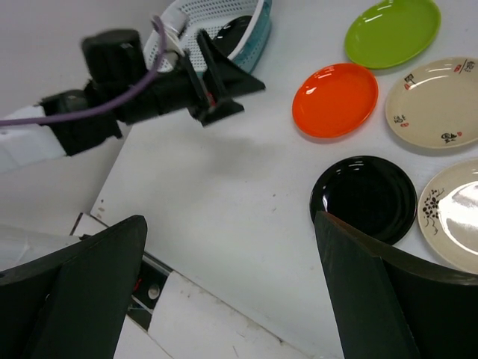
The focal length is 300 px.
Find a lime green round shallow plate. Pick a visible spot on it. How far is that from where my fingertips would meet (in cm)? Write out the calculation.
Where the fingertips would meet: at (230, 219), depth ≈ 14.9 cm
Lime green round shallow plate: at (396, 29), depth ≈ 51.2 cm
Forward = object depth − fingertip depth = 51.2 − 14.9 = 36.3 cm
Right of the fingertips ≈ 27.8 cm
Down from the fingertips ≈ -28.5 cm
Distance = √(forward² + right² + down²) = √(36.3² + 27.8² + (-28.5)²) = 53.9 cm
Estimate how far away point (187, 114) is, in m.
0.735
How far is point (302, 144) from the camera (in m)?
0.534
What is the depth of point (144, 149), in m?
0.777
